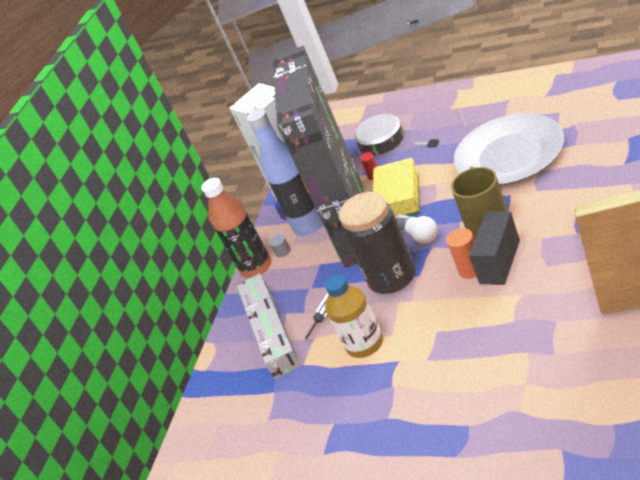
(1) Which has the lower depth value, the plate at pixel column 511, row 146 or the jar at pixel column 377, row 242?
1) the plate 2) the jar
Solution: 2
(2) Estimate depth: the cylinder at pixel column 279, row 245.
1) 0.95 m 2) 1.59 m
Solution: 2
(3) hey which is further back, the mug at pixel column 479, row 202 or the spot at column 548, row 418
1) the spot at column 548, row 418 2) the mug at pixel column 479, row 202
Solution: 2
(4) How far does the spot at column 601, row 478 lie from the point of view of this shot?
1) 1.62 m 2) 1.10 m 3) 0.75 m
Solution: 2
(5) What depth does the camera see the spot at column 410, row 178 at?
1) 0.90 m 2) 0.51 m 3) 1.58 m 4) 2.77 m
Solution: 3
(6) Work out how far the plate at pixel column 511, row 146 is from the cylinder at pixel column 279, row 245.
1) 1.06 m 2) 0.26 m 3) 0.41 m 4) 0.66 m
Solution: 3
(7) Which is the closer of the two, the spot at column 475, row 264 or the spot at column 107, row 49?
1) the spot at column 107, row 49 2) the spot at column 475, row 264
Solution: 2
